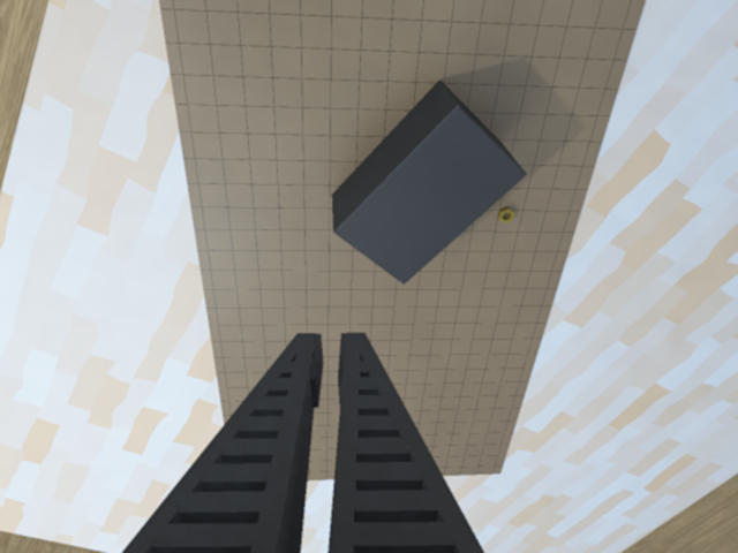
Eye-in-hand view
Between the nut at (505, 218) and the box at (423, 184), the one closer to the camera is the box.
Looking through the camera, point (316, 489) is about 21.3 inches away.
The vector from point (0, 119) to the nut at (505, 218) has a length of 37.2 inches.
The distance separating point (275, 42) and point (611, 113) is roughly 8.5 inches.
